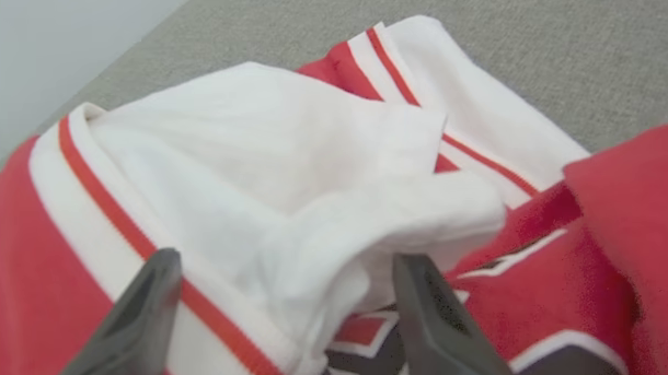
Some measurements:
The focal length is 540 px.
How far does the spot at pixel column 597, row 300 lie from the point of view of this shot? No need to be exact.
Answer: I'd estimate 9 centimeters.
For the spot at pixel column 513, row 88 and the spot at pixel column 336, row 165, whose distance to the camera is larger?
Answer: The farther one is the spot at pixel column 513, row 88.
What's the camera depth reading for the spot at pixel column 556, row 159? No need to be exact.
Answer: Depth: 16 centimeters.
